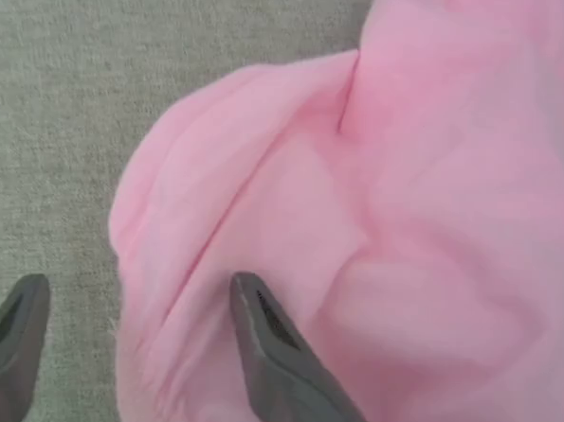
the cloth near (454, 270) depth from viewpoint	12.3 cm.
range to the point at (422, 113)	13.7 cm.
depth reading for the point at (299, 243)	11.6 cm.
